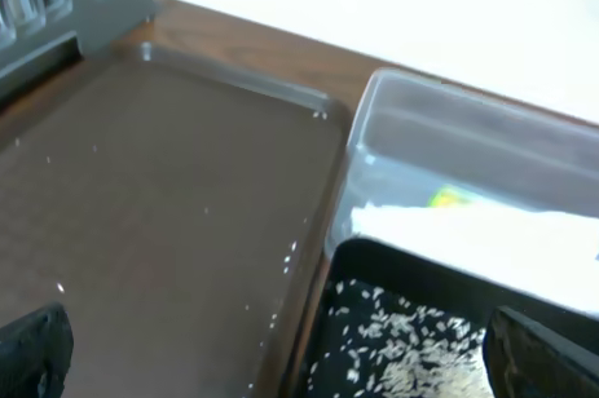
L/R offset to the dark brown serving tray at pixel x=141, y=206 from the tips?
10.6 cm to the left
Estimate the left/right move needed to align the gripper with the black tray at pixel x=369, y=265.
7.0 cm to the right
Ignoring left-right and up-down, how far ahead of the fingers along the tool axis is the black tray at pixel x=369, y=265?
18.4 cm
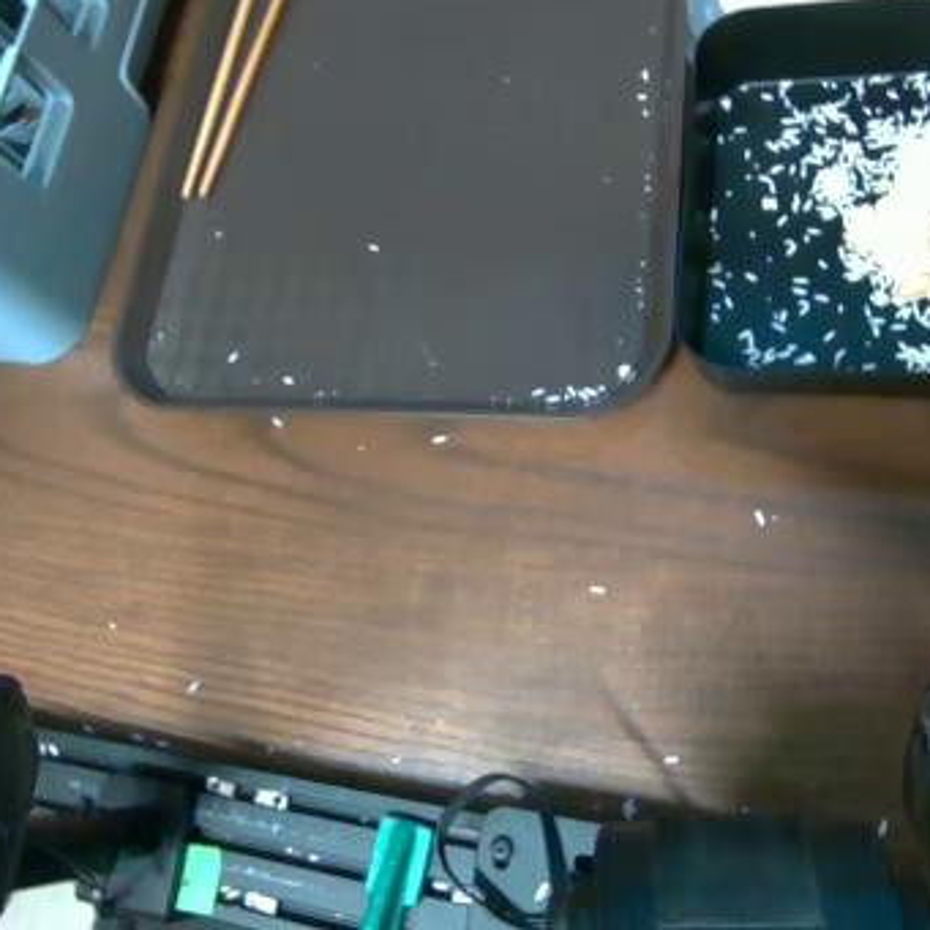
L/R offset to the black tray at pixel x=415, y=265 from the tips?
2.5 cm to the left
Ignoring left-right and up-down, how far ahead of the fingers along the tool axis is the black tray at pixel x=415, y=265?
38.1 cm
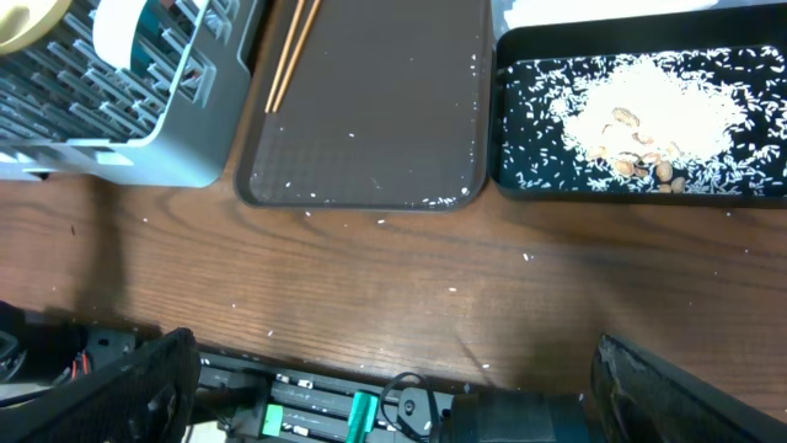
L/R offset to the black tray at pixel x=370, y=143 from the tips?
2.5 cm to the left
Ignoring left-right and up-down, how far ahead of the fingers along the tool axis is the black tray at pixel x=370, y=143?
38.1 cm
